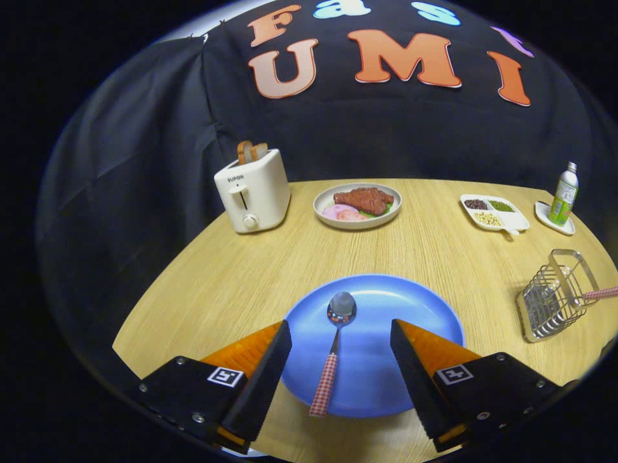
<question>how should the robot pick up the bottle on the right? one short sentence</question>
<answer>Grip it gently around the body and lift it straight up, keeping it upright so it doesn't tip.</answer>
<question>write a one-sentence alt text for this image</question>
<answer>A two-fingered gripper over a wooden table set with a blue plate, a toaster, a dish of food and a wire basket, with colourful letters on a dark backdrop.</answer>
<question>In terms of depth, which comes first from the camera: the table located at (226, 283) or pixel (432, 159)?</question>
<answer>Closer: the table located at (226, 283)</answer>
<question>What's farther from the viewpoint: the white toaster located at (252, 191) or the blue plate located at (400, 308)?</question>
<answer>It's the white toaster.</answer>
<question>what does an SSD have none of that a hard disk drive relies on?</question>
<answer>Moving parts, such as spinning platters</answer>
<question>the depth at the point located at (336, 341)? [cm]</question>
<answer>It's about 20.0 cm away.</answer>
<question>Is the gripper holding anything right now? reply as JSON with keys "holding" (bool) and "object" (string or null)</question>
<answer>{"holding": false, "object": null}</answer>
